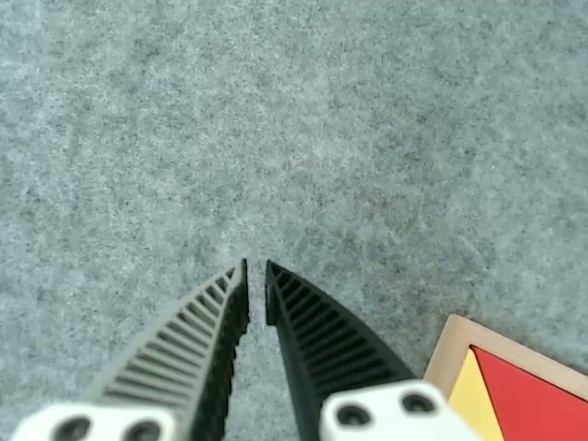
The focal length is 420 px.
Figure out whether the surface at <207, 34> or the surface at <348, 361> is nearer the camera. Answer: The surface at <348, 361> is closer.
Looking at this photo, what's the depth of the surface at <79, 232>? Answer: About 6.7 inches from the camera.
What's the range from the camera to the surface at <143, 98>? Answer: The surface at <143, 98> sits about 7.0 inches away.
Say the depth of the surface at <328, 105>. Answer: 7.5 inches or so.
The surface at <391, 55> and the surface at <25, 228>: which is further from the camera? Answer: The surface at <391, 55> sits farther back.
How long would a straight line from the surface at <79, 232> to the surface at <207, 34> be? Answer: Straight line: 4.0 inches.
